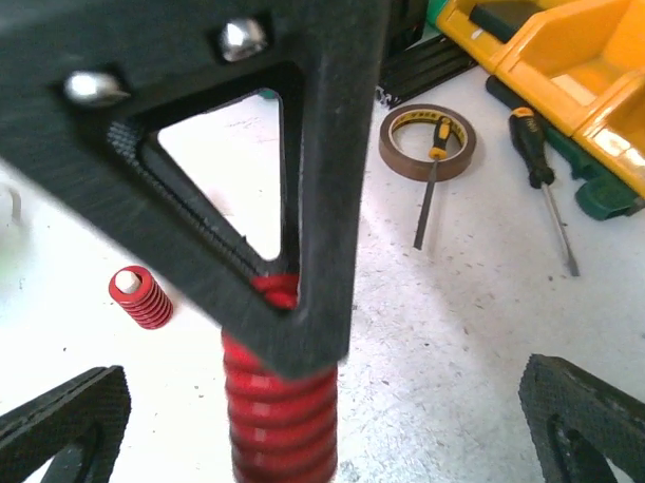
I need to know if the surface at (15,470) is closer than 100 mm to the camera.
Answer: yes
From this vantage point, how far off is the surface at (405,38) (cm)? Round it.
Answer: 52 cm
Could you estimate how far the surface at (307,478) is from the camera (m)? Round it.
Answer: 0.10 m
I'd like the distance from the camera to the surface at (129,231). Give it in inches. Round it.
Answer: 3 in
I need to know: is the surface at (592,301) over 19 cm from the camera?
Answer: yes
